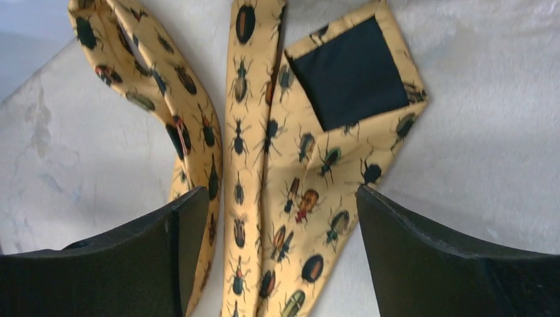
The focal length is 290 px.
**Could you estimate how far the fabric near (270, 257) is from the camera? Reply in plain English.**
From where the picture was taken, the fabric near (270, 257) is about 0.200 meters away.

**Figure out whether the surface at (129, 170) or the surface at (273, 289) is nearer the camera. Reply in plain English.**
Of the surface at (129, 170) and the surface at (273, 289), the one nearer the lens is the surface at (273, 289).

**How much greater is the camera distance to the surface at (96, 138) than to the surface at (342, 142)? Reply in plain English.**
Depth-wise, the surface at (96, 138) exceeds the surface at (342, 142) by 0.089 meters.

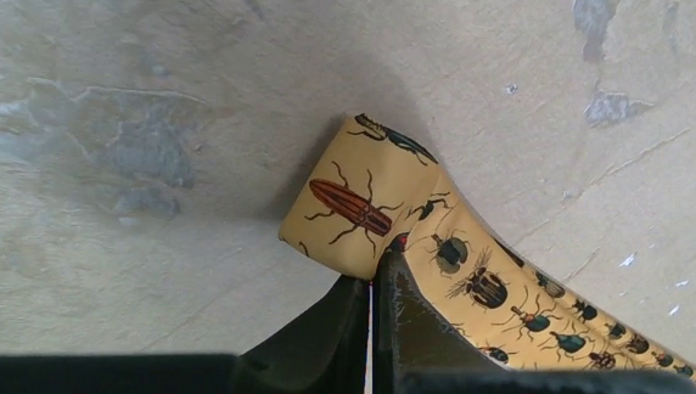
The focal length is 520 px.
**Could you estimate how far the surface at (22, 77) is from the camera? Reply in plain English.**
From where the picture was taken, the surface at (22, 77) is about 0.108 meters away.

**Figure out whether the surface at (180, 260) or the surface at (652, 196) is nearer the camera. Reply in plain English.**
Of the surface at (180, 260) and the surface at (652, 196), the one nearer the lens is the surface at (180, 260).

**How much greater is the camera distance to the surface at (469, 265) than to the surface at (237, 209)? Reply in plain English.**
Depth-wise, the surface at (469, 265) exceeds the surface at (237, 209) by 0.026 meters.

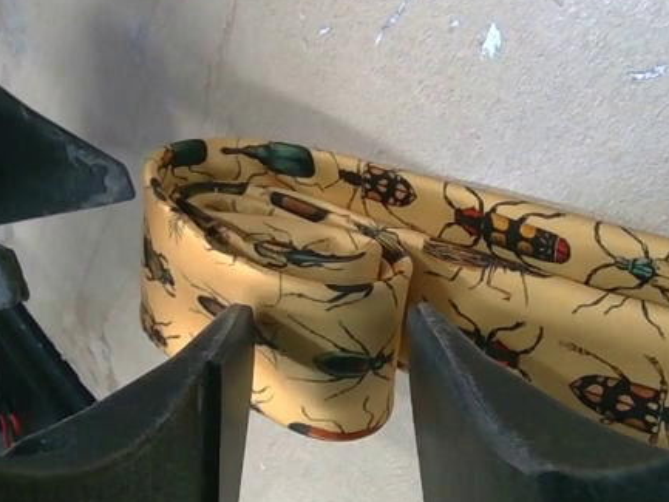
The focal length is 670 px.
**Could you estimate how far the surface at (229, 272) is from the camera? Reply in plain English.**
From where the picture was taken, the surface at (229, 272) is about 0.150 meters away.

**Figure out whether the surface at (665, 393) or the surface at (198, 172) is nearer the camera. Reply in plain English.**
Of the surface at (665, 393) and the surface at (198, 172), the one nearer the lens is the surface at (665, 393).

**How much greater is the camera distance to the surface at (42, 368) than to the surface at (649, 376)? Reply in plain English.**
Depth-wise, the surface at (42, 368) exceeds the surface at (649, 376) by 0.224 meters.

